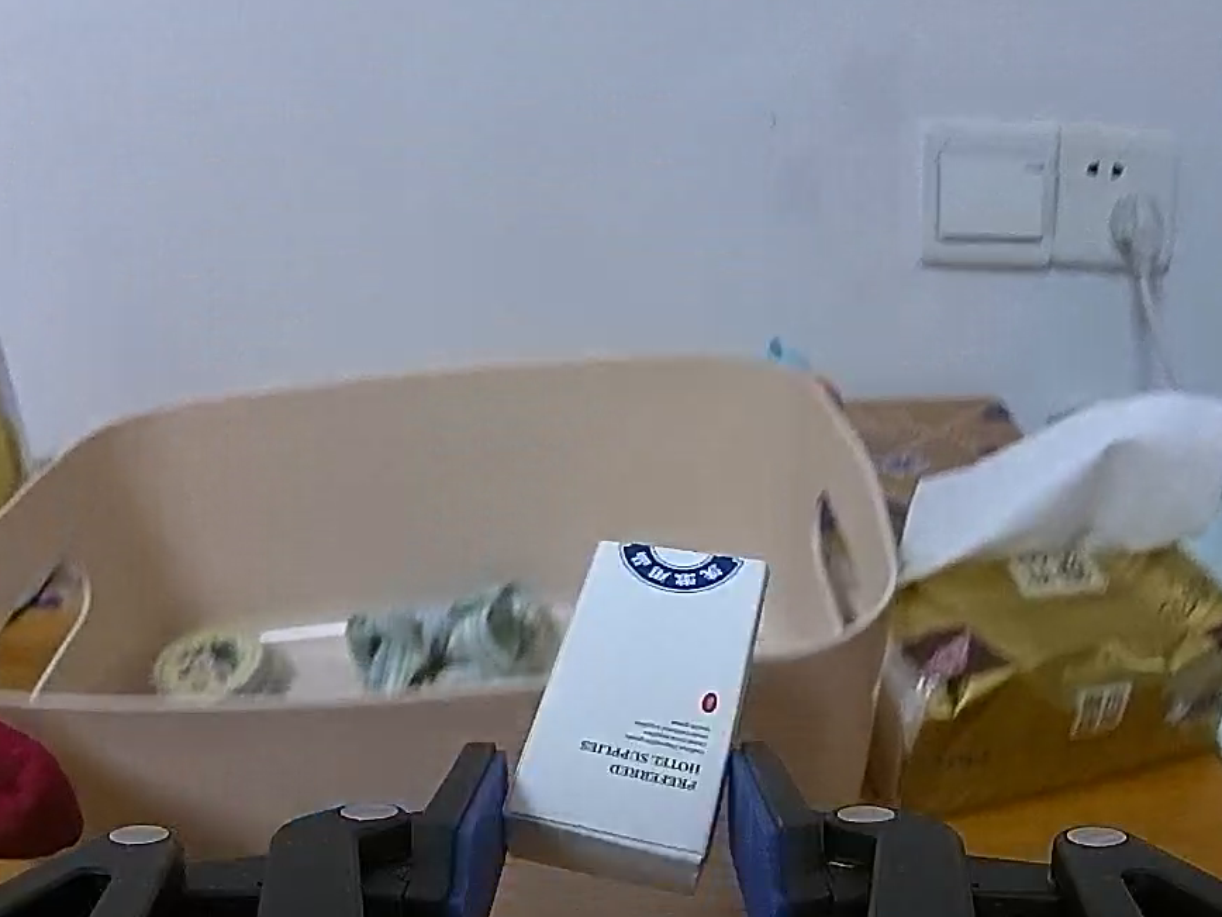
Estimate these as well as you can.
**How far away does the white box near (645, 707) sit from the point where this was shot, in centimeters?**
14.6 centimeters

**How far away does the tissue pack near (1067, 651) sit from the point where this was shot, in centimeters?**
31.8 centimeters

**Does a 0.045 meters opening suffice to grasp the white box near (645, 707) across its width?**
yes

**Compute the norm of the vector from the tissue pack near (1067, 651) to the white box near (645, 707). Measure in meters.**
0.222 meters

